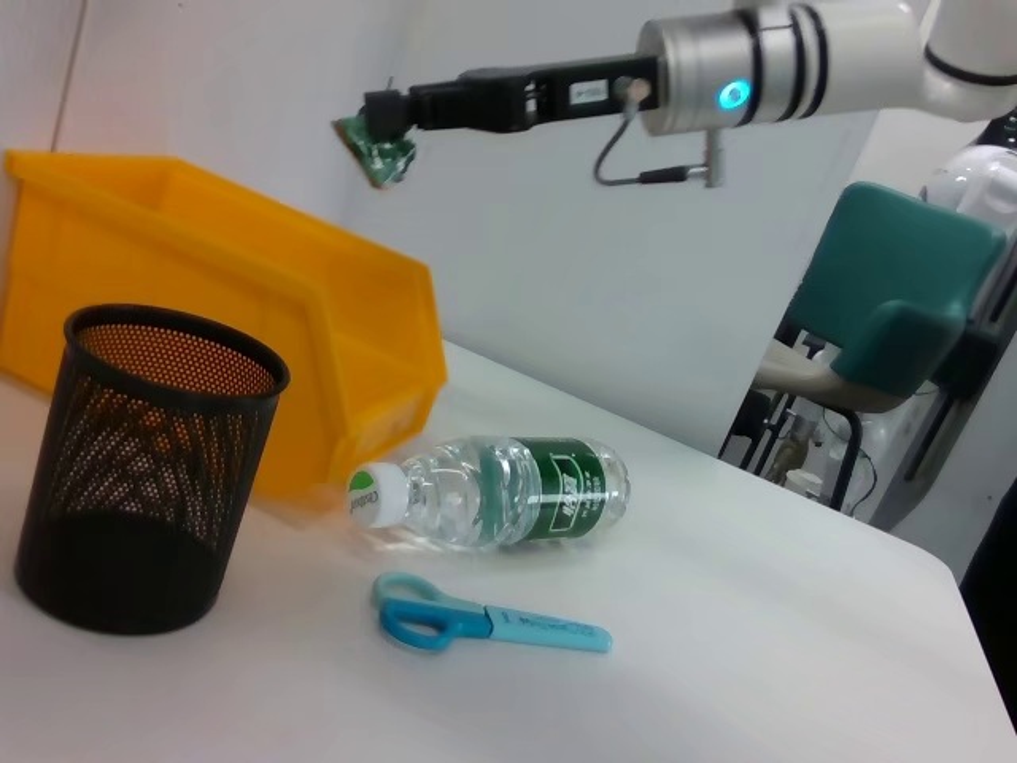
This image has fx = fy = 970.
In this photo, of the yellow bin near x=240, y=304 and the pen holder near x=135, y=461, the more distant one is the yellow bin.
